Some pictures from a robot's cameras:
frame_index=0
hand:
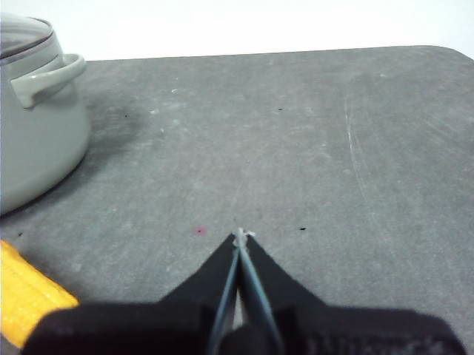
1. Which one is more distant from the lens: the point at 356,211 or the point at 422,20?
The point at 422,20
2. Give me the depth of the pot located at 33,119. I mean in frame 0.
29.0 centimetres
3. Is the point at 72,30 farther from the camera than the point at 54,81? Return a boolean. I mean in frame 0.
True
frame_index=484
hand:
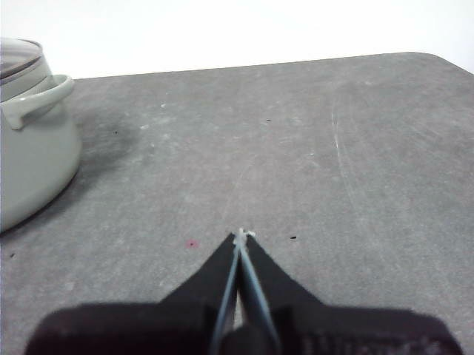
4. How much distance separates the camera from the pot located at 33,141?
30.3 centimetres
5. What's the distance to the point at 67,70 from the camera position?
72.0 centimetres
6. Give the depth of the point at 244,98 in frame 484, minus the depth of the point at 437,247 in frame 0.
30.8 centimetres
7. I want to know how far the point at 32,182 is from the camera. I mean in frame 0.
30.2 centimetres
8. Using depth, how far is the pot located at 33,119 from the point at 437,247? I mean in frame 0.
35.1 centimetres
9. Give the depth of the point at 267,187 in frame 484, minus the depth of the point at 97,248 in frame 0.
7.6 centimetres
